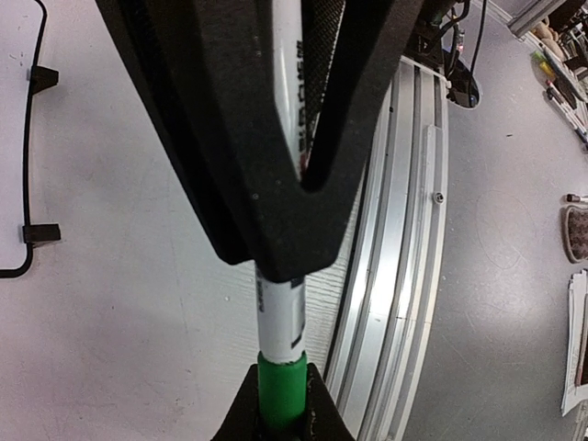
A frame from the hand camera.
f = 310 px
### Point to the white marker.
(281, 308)

### If I'm looking through this camera, how far away is the surface at (202, 329) (metres)?
Close to 0.227 m.

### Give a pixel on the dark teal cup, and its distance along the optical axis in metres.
I can't tell, because I don't see any dark teal cup.

### How far is the surface at (423, 105) from the surface at (64, 114) (metres)?
~0.372 m

